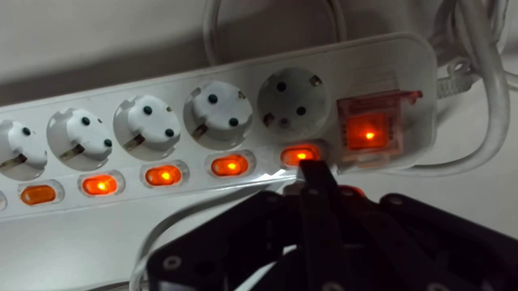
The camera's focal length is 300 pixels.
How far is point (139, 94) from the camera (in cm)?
16.2
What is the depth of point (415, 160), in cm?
17.0
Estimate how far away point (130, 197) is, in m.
0.191
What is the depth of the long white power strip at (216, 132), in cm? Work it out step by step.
True size ≈ 7.2 cm
Endpoints: (208, 68), (224, 188)
Size in pixels = √((224 − 208)² + (188 − 68)²) = 121 px
Depth = focal length × true size / size in pixels = 300 × 7.2 / 121 = 17.9 cm
